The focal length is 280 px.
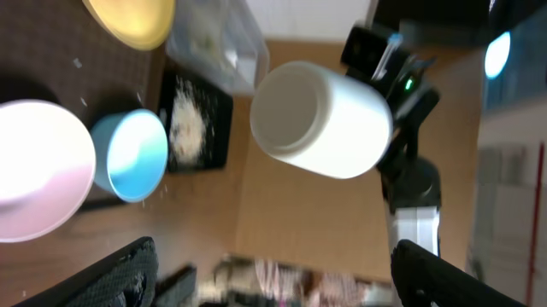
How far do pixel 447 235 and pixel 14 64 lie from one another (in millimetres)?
1051

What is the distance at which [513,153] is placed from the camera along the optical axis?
2.691m

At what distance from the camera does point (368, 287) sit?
1.033 meters

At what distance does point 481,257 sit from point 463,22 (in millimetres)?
2855

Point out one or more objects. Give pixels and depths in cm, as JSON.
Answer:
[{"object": "cup", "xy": [320, 119], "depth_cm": 14.1}]

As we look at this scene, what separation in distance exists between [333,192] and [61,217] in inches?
31.78

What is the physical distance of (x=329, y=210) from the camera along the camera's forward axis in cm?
96.1

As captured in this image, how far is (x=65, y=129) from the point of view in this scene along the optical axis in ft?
0.891

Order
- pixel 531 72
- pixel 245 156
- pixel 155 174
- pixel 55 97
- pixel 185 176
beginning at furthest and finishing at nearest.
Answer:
pixel 531 72
pixel 245 156
pixel 185 176
pixel 155 174
pixel 55 97

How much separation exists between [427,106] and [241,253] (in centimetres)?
86.6

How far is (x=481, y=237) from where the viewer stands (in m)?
2.841

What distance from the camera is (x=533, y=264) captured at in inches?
95.71

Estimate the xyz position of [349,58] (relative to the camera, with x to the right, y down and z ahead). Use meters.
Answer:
(0.071, -0.093, 0.269)

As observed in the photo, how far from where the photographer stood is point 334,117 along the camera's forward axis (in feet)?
0.468

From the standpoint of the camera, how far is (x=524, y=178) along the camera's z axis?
2.581 m

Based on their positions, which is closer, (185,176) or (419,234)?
(419,234)

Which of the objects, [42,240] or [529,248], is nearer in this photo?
[42,240]

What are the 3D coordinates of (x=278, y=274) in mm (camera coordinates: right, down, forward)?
(9, 482, 1108)
